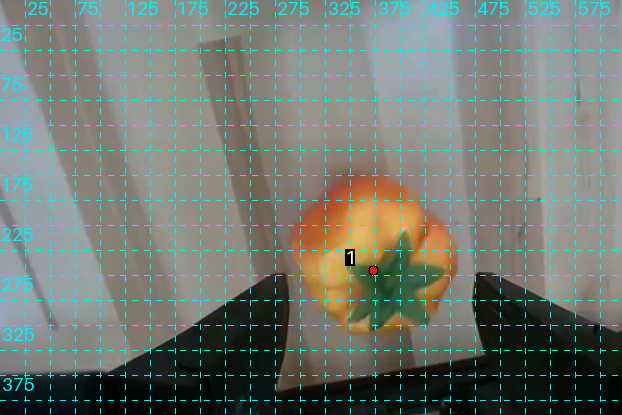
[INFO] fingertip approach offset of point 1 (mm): 64
